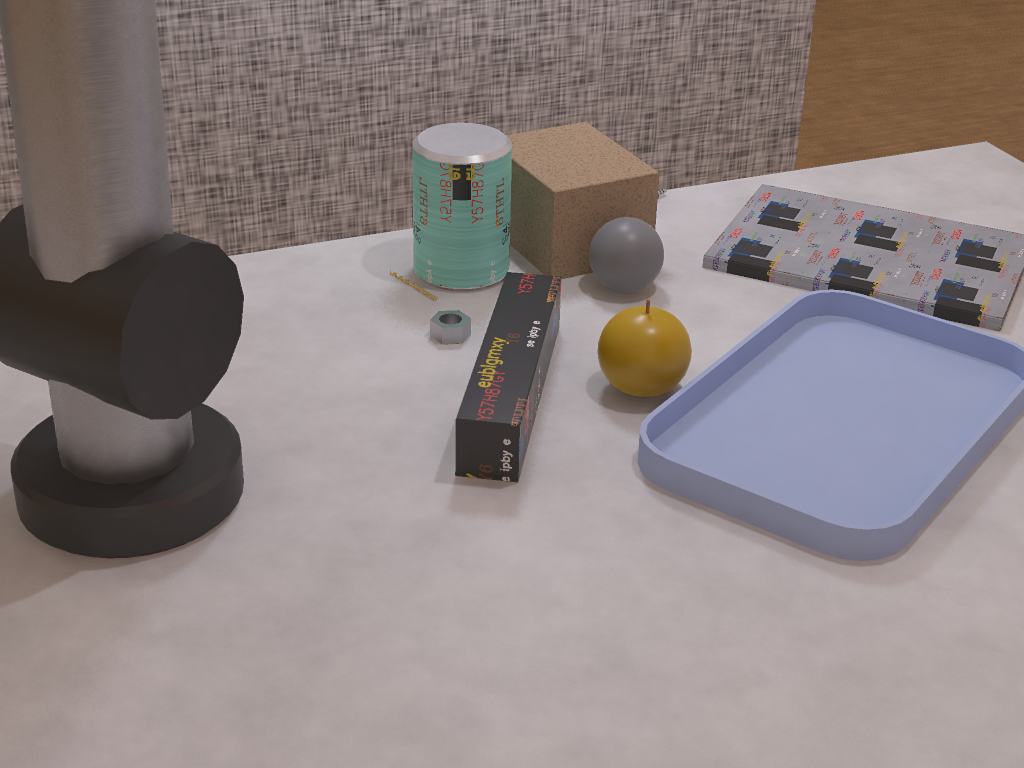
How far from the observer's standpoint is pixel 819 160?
361.9 cm

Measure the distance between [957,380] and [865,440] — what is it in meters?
0.112

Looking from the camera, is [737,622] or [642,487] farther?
[642,487]

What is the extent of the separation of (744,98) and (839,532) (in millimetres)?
941

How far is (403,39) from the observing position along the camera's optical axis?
1.559m

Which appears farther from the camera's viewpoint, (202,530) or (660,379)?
(660,379)

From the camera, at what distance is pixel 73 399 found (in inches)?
34.40

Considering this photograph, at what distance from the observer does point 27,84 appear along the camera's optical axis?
786 millimetres

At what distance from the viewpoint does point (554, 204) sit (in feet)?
3.852

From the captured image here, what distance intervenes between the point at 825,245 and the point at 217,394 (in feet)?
1.648

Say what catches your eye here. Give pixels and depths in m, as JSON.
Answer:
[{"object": "book", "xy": [873, 254], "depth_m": 1.236}, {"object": "nut", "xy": [450, 327], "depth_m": 1.112}]

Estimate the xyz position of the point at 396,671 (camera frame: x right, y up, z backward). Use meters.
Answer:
(-0.060, -0.150, -0.818)

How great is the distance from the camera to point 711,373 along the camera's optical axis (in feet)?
3.450

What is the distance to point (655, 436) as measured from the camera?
1010 mm

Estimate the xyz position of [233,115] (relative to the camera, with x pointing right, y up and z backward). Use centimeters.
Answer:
(-27.2, 26.2, -152.9)

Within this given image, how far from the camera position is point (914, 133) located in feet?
12.395

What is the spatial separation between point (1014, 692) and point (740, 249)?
508 mm
